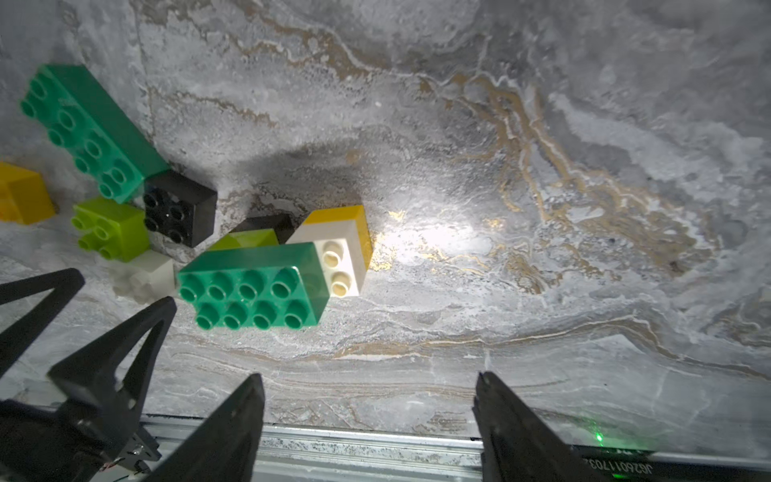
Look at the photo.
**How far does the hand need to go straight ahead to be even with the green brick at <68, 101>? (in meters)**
0.091 m

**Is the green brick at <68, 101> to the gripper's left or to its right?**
left

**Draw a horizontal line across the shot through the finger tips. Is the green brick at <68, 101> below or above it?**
above

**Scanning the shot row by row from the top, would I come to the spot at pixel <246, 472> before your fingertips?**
no

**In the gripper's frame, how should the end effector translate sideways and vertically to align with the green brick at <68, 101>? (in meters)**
0.161 m left and 0.084 m up

